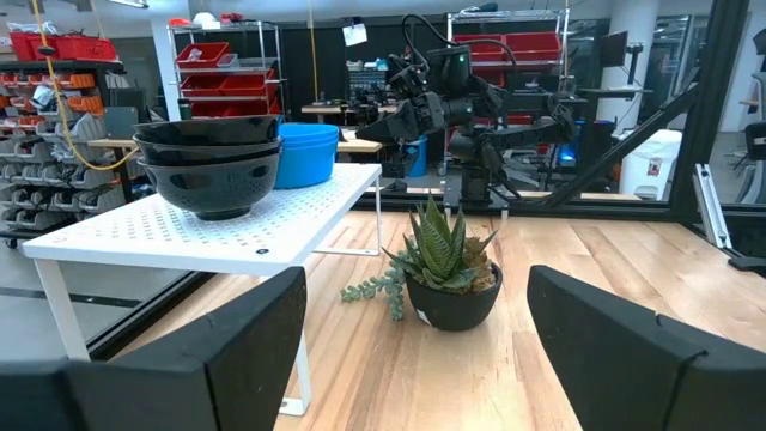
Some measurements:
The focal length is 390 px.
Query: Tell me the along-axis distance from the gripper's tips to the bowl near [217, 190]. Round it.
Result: The bowl near [217, 190] is 8 inches ahead.
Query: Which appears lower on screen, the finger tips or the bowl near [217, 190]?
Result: In the picture, the finger tips appear lower than the bowl near [217, 190].
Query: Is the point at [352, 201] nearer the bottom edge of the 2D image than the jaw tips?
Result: No.
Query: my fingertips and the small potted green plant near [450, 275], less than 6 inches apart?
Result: No
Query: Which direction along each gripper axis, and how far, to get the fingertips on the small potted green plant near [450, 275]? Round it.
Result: Move 2 inches to the right, 5 inches down and 9 inches forward.
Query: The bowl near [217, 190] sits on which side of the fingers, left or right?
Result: The answer is left.
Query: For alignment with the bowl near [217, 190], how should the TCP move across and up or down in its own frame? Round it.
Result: Aligning the claw with the bowl near [217, 190] in the gripper's frame takes 6 inches to the left and 1 inch down.
